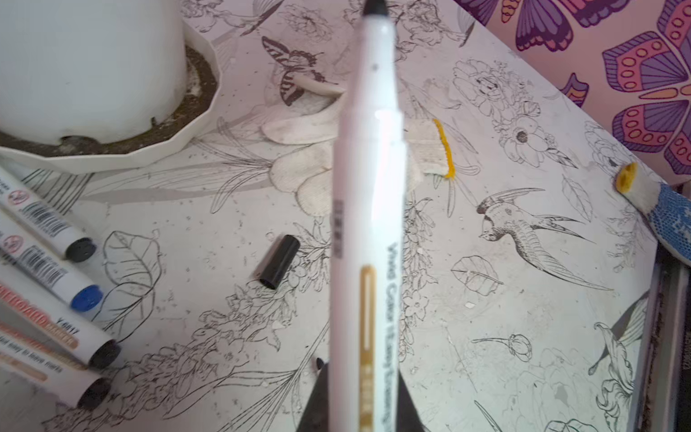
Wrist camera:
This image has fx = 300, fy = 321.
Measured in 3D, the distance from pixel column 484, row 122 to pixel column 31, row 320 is 41.2 centimeters.
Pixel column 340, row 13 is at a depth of 37.6 centimeters.
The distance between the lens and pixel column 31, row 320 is 15.6 centimeters.
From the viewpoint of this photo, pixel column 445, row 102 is 35.6 centimeters away.
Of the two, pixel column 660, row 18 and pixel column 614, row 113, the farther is pixel column 614, row 113.
